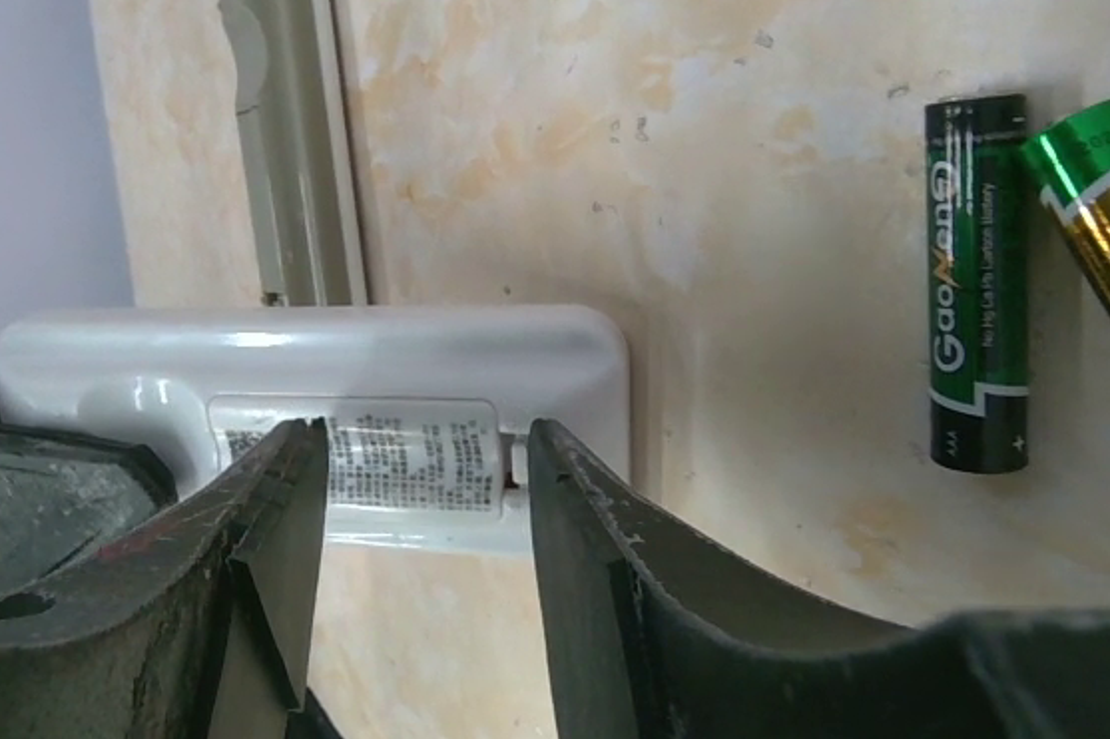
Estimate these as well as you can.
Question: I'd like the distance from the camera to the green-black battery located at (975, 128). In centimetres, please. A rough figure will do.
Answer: 9 cm from the camera.

